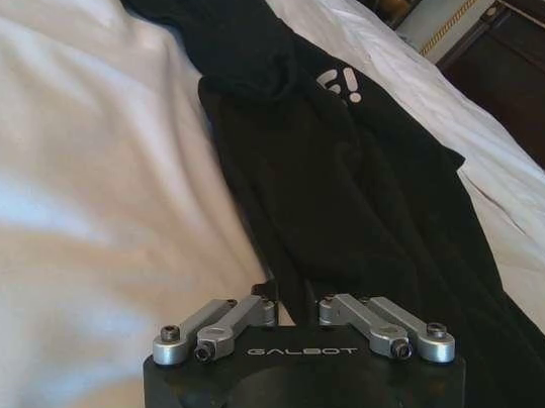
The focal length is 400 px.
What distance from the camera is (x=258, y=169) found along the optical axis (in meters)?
0.257

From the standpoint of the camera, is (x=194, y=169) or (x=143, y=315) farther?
(x=194, y=169)

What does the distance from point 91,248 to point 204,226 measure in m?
0.058

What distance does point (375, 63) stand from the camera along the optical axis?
1075 mm

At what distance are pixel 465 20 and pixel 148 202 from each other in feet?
8.379

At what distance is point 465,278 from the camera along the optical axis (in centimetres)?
30.9

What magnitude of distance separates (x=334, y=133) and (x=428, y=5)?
2587mm

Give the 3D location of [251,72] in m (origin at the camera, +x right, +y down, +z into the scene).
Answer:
(-0.017, -0.108, 0.324)

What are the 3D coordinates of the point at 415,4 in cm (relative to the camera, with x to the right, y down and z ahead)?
(93.1, -130.5, 257.3)

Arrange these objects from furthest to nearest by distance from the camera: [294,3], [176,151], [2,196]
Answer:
1. [294,3]
2. [176,151]
3. [2,196]

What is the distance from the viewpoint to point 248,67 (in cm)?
32.4

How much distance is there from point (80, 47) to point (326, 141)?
20.4 centimetres

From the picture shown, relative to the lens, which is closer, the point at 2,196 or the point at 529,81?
the point at 2,196

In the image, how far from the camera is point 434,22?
7.865 feet

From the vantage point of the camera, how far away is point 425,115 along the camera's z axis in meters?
0.896

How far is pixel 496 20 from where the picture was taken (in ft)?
6.613

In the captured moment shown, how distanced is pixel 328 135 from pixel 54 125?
0.799ft

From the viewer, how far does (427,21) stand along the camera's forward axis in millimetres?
2445

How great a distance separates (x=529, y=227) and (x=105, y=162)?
0.719 metres

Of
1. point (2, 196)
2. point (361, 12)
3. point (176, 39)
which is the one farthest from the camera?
point (361, 12)

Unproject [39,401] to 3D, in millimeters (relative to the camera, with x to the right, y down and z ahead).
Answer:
(-63, 53, 106)

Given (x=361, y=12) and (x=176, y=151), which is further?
(x=361, y=12)

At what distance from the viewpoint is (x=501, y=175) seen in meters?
0.776
